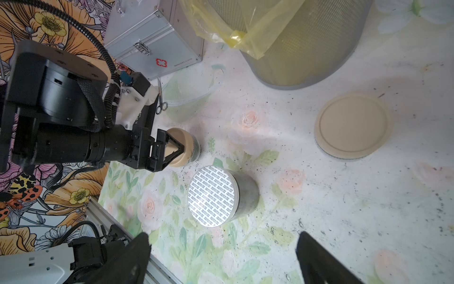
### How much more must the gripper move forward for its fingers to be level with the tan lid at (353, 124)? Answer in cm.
Looks like 13.7 cm.

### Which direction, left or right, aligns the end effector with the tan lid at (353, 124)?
Right, no doubt.

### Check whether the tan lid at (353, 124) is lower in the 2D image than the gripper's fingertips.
No.

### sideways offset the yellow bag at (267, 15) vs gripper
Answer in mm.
I'd say 44 mm right.

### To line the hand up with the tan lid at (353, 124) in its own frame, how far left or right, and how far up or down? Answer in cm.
Move 16.9 cm right and 2.1 cm up.

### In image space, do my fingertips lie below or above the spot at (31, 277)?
In the image, the fingertips are above the spot at (31, 277).

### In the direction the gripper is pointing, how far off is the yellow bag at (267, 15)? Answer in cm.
Approximately 14.2 cm.

